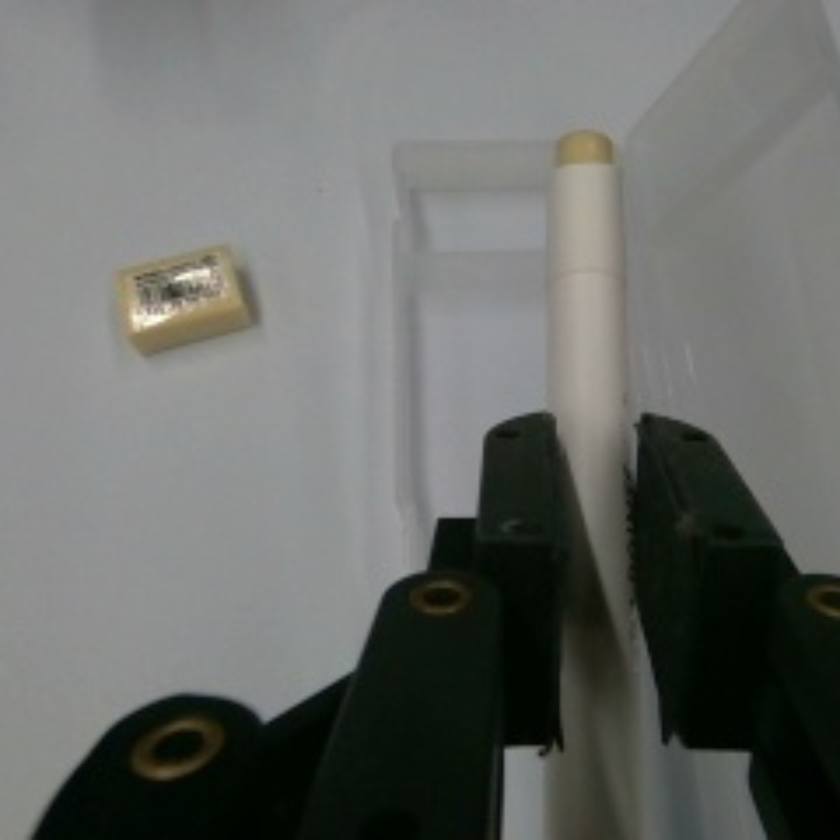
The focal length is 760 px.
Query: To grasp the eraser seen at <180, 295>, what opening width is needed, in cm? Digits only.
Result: 3.2
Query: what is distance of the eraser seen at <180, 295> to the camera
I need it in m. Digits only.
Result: 0.213
